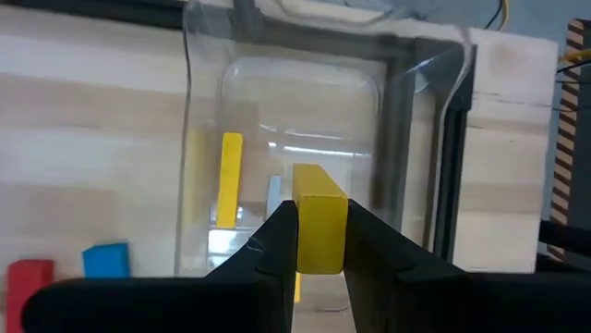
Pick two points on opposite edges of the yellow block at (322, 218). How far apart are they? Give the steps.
True size ~ 1.5 cm
Edges: (298, 218), (346, 218)
Apparent size = 346 - 298 = 48 px
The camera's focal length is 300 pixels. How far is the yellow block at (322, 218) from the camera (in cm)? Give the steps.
Depth = focal length * true size / apparent size = 300 * 1.5 / 48 = 9.4 cm
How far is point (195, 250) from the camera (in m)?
0.264
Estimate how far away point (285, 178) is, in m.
0.273
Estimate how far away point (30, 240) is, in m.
0.244
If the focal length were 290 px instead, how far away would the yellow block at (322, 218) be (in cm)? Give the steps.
Depth = focal length * true size / apparent size = 290 * 1.5 / 48 = 9.1 cm
